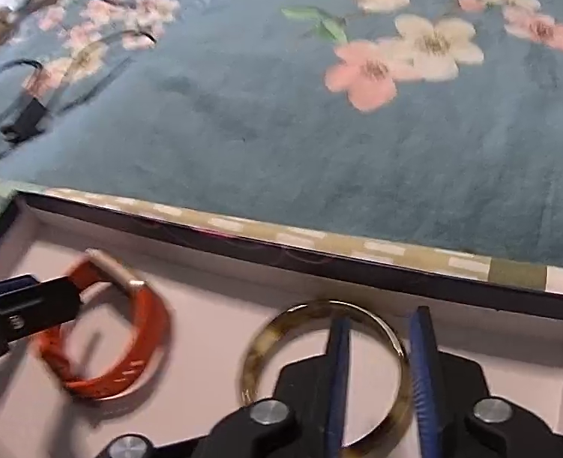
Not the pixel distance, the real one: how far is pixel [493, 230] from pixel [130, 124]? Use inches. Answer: 13.2 in.
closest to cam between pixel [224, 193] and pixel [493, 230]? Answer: Pixel [493, 230].
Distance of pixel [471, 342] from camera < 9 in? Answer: Yep.
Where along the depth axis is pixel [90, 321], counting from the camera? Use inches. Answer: 8.2 in.
